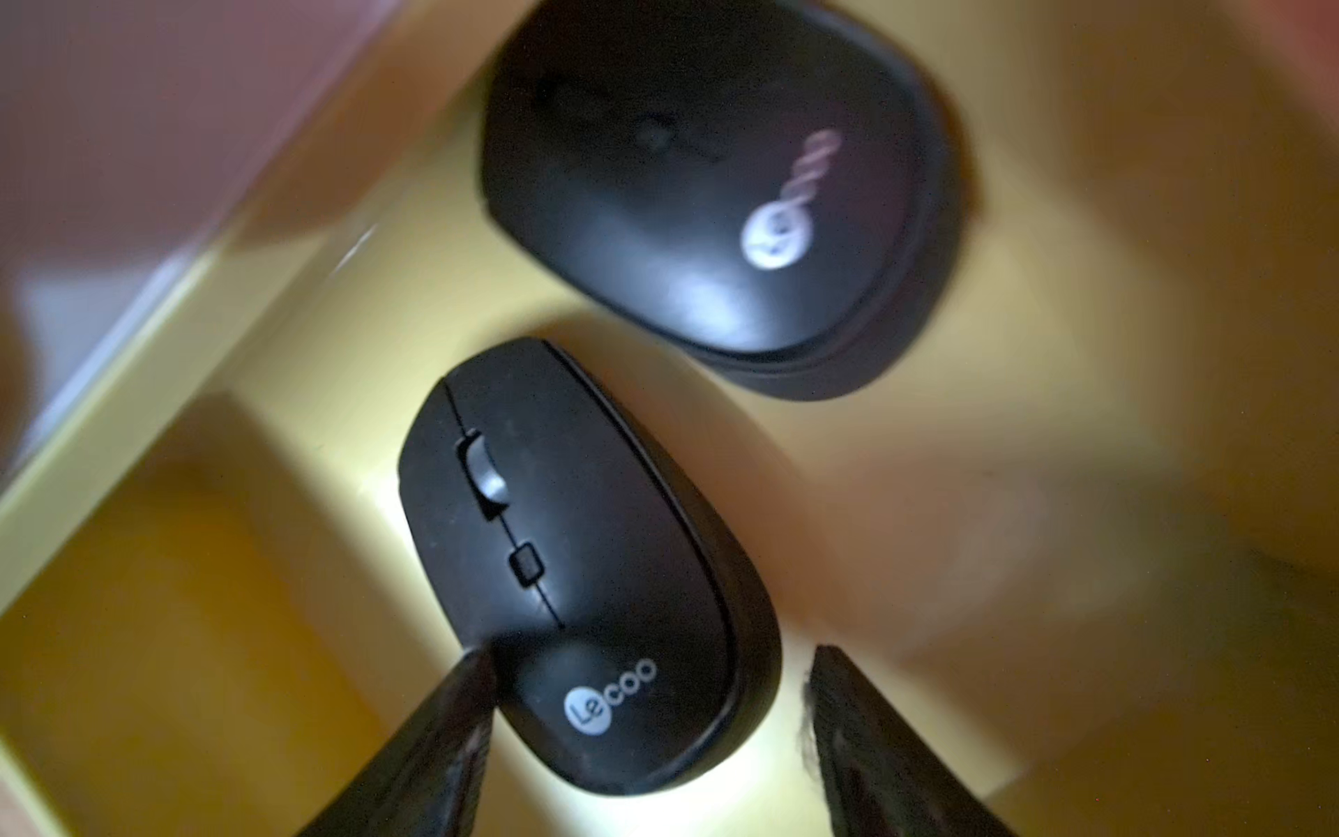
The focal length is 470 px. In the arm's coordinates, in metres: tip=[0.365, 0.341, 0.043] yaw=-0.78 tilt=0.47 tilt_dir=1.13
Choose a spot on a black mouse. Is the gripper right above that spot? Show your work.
Black mouse: at (593, 573)
Going straight down, the gripper lands at: (660, 679)
Gap right in the picture: about -0.013 m
Gap up in the picture: about 0.023 m
Picture right, in the arm's axes = (cos(yaw), sin(yaw)) = (cos(-0.78), sin(-0.78)) = (0.711, -0.703)
Picture up, in the arm's axes = (-sin(yaw), cos(yaw)) = (0.703, 0.711)
Move = gap right * picture right + gap up * picture up = -0.013 * (0.711, -0.703) + 0.023 * (0.703, 0.711) = (0.007, 0.025) m
Goal = tip + move = (0.365, 0.341) + (0.007, 0.025) = (0.372, 0.366) m
Length of the move = sqrt(0.007^2 + 0.025^2) = 0.026 m
Lined up (within 0.02 m)? 0.026 >= 0.02, so no
